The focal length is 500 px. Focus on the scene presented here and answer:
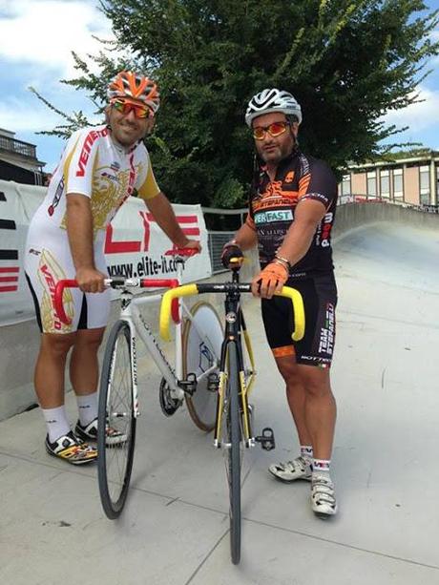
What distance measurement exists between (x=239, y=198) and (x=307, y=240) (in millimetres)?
7042

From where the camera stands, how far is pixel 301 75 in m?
8.67

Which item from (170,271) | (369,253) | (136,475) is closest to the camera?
(136,475)

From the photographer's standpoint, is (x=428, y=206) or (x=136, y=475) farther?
(x=428, y=206)

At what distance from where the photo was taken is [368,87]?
9.32 m

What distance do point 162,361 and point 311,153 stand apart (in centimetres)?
836

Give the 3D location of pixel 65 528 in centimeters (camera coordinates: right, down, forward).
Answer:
(-68, 104, 220)

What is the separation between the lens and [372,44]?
9500mm

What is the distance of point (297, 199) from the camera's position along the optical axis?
238cm

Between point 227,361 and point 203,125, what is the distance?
25.0 feet

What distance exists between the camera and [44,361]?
9.09 ft

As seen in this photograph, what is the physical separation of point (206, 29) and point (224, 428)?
346 inches

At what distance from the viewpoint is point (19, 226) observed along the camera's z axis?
3.61 metres

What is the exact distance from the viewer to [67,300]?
105 inches

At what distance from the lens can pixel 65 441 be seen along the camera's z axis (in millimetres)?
2797

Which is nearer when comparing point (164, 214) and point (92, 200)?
point (92, 200)

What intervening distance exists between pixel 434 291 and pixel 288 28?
526 cm

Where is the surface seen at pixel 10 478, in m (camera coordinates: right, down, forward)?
(-1.10, 0.98, 2.62)

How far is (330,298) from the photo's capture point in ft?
7.96

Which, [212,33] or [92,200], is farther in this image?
[212,33]

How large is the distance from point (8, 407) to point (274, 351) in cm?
196

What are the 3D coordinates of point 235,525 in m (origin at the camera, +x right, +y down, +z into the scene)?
(0.06, 0.90, 1.92)

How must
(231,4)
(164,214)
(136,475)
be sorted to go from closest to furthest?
(136,475)
(164,214)
(231,4)
